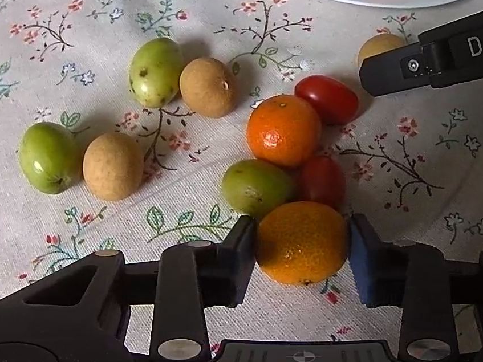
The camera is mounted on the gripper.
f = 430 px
Suppose a toss meant for the green fruit near (49, 152) hit the large orange near (283, 126) instead. Did it go wide to the right or left of the target, as seen by the camera? Answer: right
Would 'it's to the right of the green fruit near (49, 152)' be a correct hint for locating the large orange near (283, 126) in this photo? Answer: yes
